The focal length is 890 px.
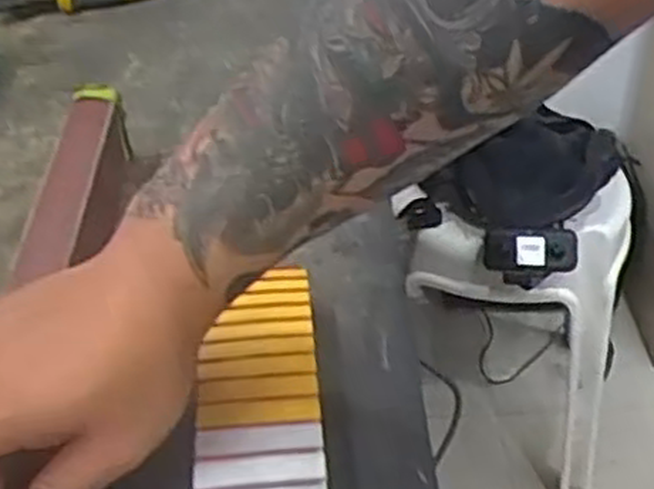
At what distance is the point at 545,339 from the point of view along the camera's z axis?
1516 millimetres

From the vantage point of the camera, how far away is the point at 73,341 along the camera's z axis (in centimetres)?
33.7

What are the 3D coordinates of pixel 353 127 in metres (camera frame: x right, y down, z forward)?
(0.009, -0.041, 0.309)

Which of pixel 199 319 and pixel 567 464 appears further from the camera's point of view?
pixel 567 464

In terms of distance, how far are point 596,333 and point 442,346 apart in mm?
489

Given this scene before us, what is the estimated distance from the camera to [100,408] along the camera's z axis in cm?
33.6

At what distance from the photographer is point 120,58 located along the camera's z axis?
0.70 m

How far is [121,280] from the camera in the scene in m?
0.34

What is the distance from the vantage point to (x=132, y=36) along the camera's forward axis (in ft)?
2.35

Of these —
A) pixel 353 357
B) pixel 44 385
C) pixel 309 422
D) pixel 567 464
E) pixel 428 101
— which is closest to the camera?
pixel 428 101

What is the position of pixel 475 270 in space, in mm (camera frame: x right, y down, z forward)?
(174, 31, 1039)

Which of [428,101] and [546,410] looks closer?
[428,101]

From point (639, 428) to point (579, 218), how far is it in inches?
19.81

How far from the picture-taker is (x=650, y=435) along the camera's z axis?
4.517 ft

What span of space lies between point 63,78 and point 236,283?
0.38 meters

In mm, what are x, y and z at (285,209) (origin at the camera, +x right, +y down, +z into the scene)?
(-15, -13, 328)

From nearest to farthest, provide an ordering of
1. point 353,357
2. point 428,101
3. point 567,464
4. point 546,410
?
point 428,101
point 353,357
point 567,464
point 546,410

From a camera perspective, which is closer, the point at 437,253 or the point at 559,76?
the point at 559,76

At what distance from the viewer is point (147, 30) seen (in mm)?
728

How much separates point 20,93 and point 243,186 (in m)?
0.41

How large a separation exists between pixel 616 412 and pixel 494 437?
216 millimetres

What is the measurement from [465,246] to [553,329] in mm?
563

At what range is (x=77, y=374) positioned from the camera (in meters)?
0.33
